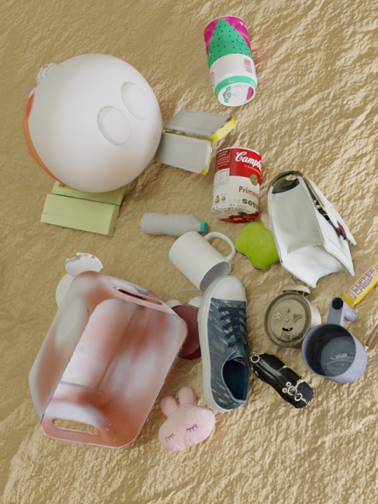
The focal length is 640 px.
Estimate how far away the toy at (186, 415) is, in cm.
111.4
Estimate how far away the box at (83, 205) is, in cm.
136.0
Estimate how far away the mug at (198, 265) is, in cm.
117.9
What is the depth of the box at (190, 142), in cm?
123.8
